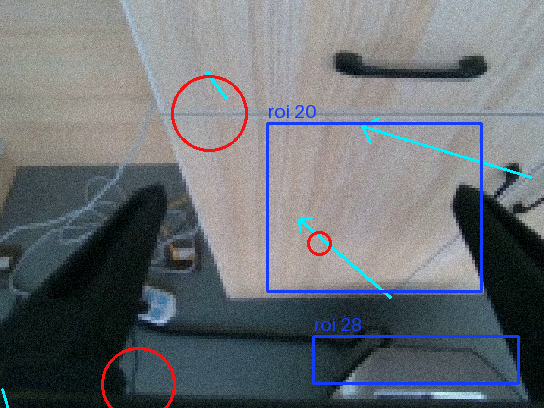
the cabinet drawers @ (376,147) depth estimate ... 431 millimeters
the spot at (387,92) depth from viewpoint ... 356 millimeters
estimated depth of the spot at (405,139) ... 419 millimeters
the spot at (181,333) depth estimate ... 992 millimeters
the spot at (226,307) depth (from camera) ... 1023 millimeters
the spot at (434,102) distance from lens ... 369 millimeters
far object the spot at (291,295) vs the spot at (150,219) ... The spot at (291,295)
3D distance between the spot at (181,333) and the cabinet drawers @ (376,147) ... 773 millimeters
